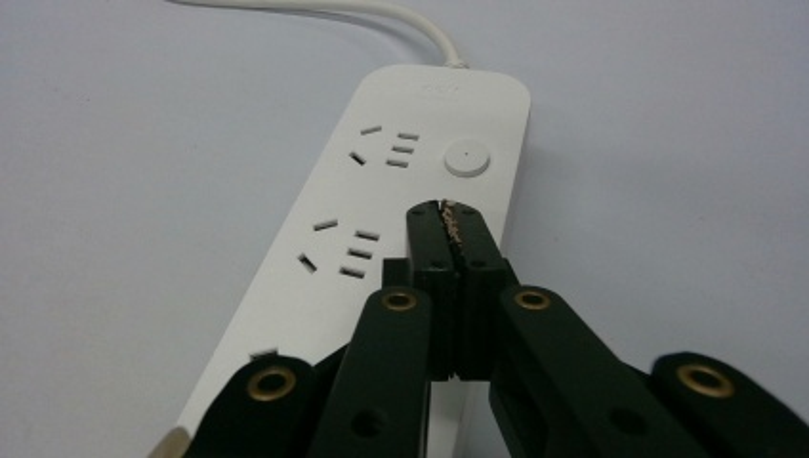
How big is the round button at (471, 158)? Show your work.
Real size ≈ 1.5 cm
Edges: (443, 158), (489, 158)
Size in the image = 489 − 443 = 46 px
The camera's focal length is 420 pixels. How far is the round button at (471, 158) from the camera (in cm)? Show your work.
Distance from the camera = focal length × real size / size in the image = 420 × 1.5 / 46 = 13.7 cm
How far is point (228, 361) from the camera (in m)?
0.108
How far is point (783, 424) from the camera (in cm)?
5.0
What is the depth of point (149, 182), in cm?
19.5
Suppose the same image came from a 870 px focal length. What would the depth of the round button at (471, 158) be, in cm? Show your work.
Distance from the camera = focal length × real size / size in the image = 870 × 1.5 / 46 = 28.4 cm
